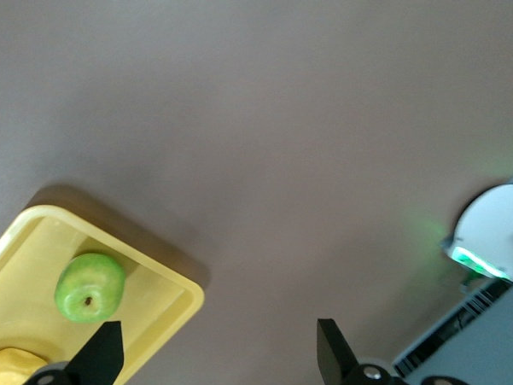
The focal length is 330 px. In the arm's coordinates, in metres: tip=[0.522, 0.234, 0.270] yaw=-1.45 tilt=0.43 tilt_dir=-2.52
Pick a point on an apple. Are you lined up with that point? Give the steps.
Apple: pixel (89, 292)
Spot straight below the gripper: (181, 151)
Gap right in the picture ≈ -0.123 m
Gap up in the picture ≈ -0.135 m
Picture right, in the arm's axes = (cos(yaw), sin(yaw)) = (cos(-1.45), sin(-1.45)) = (0.121, -0.993)
Picture up, in the arm's axes = (-sin(yaw), cos(yaw)) = (0.993, 0.121)
Move = gap right * picture right + gap up * picture up = -0.123 * (0.121, -0.993) + (-0.135) * (0.993, 0.121) = (-0.149, 0.106) m
New position = tip + move = (0.522, 0.234) + (-0.149, 0.106) = (0.373, 0.340) m
Length of the move = sqrt((-0.149)^2 + 0.106^2) = 0.183 m
Lined up (within 0.02 m)? 0.183 >= 0.02, so no
